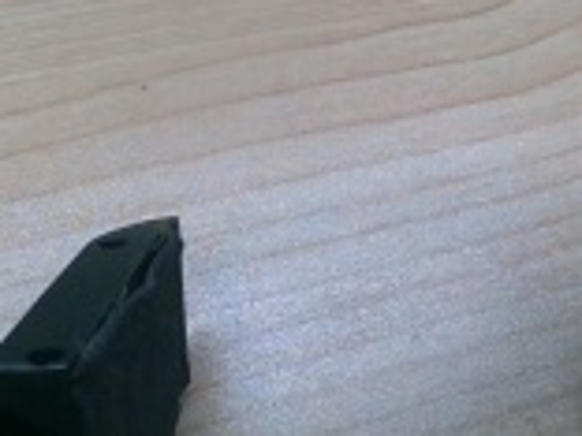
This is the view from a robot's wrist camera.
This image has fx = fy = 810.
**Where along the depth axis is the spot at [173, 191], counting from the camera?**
Roughly 124 mm.

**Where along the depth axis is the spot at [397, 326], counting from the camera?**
Roughly 112 mm.

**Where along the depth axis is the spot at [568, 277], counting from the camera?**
Roughly 116 mm.

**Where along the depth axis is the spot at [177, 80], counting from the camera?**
Roughly 135 mm.

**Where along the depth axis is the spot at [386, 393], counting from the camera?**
Roughly 107 mm.

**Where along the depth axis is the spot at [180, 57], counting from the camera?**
Roughly 138 mm.

